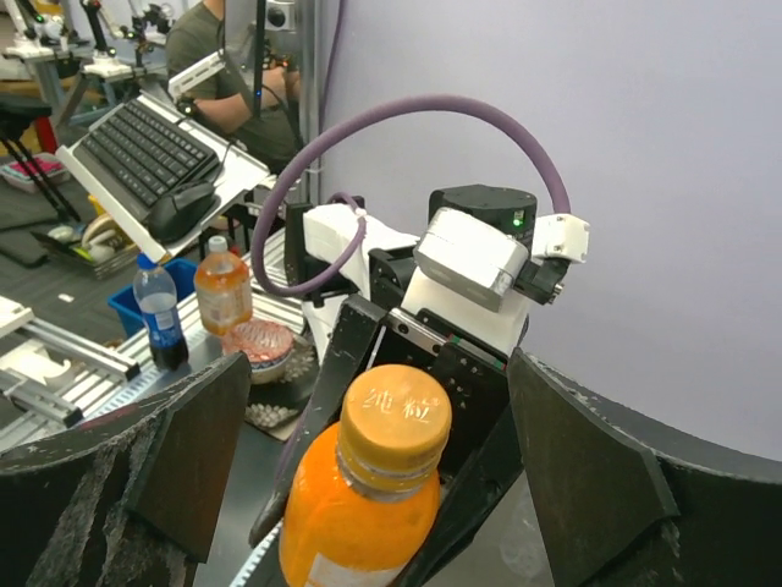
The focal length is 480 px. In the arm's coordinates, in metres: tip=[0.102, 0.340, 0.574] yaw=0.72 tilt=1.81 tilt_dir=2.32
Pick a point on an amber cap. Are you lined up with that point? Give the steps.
Amber cap: at (395, 424)
Going straight down, the gripper lands at: (370, 421)
Gap right in the image ≈ 0.009 m
Gap up in the image ≈ -0.001 m
Image right, in the arm's axes = (cos(yaw), sin(yaw)) = (cos(0.72), sin(0.72)) = (0.752, 0.659)
Image up, in the arm's axes = (-sin(yaw), cos(yaw)) = (-0.659, 0.752)
Move = gap right × image right + gap up × image up = 0.009 × (0.752, 0.659) + (-0.001) × (-0.659, 0.752) = (0.007, 0.005) m
New position = tip + move = (0.102, 0.340) + (0.007, 0.005) = (0.109, 0.345) m
Length of the move = √(0.007² + 0.005²) = 0.009 m
Lined up (within 0.02 m)? 0.009 < 0.02, so yes
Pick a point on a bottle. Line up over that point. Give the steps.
Bottle: at (362, 506)
Going straight down, the gripper lands at: (370, 421)
Gap right in the image ≈ 0.001 m
Gap up in the image ≈ -0.010 m
Image right, in the arm's axes = (cos(yaw), sin(yaw)) = (cos(0.72), sin(0.72)) = (0.752, 0.659)
Image up, in the arm's axes = (-sin(yaw), cos(yaw)) = (-0.659, 0.752)
Move = gap right × image right + gap up × image up = 0.001 × (0.752, 0.659) + (-0.010) × (-0.659, 0.752) = (0.007, -0.007) m
New position = tip + move = (0.102, 0.340) + (0.007, -0.007) = (0.109, 0.333) m
Length of the move = √(0.007² + (-0.007)²) = 0.010 m
Already lined up (within 0.02 m)? 0.010 < 0.02, so yes
